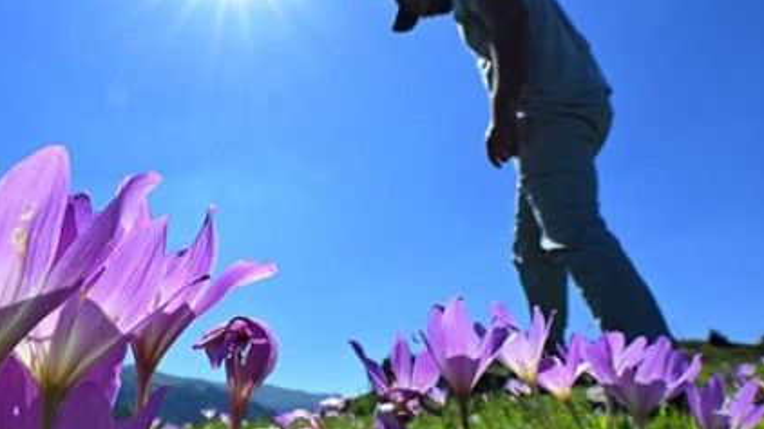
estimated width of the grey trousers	1 ft.
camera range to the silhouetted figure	12 ft.
